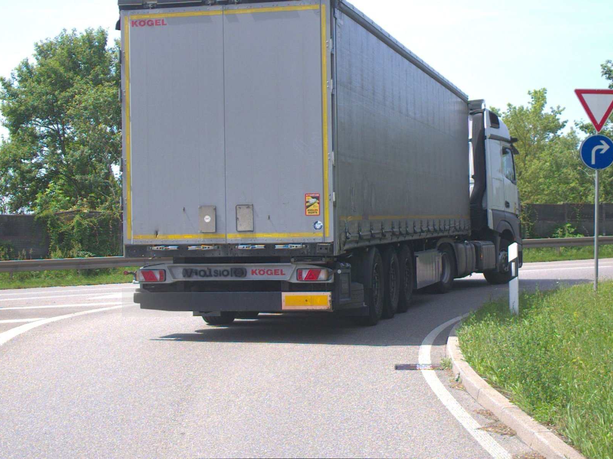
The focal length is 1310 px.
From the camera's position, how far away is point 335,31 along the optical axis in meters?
16.7

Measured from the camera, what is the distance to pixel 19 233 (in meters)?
36.9

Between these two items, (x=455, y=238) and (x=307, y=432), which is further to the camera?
(x=455, y=238)

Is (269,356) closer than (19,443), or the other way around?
(19,443)

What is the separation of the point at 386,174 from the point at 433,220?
14.5 feet

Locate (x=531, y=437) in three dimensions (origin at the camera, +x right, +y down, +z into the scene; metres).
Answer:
(1.47, 1.35, 8.59)

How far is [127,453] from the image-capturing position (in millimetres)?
8252

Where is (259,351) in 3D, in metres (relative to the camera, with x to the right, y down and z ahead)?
(-0.50, 1.32, 14.24)

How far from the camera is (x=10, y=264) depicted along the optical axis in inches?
1387

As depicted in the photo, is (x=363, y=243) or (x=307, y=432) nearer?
(x=307, y=432)

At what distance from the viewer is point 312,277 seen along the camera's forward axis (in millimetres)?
14661

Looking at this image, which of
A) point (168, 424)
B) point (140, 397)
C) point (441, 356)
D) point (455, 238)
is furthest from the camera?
point (455, 238)

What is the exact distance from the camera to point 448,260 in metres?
23.3

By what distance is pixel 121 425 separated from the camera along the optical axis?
30.6 ft

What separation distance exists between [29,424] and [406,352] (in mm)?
5819

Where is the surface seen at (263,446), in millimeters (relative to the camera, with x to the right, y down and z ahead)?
(-276, 1400, 8497)

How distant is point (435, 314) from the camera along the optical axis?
65.0 ft

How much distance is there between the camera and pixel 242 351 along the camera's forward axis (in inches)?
559

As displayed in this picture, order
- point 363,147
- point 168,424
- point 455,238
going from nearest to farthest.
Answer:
point 168,424
point 363,147
point 455,238

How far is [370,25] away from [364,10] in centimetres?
151

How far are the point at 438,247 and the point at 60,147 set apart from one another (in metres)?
31.0

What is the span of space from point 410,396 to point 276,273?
432 centimetres

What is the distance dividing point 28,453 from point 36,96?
43.0 m
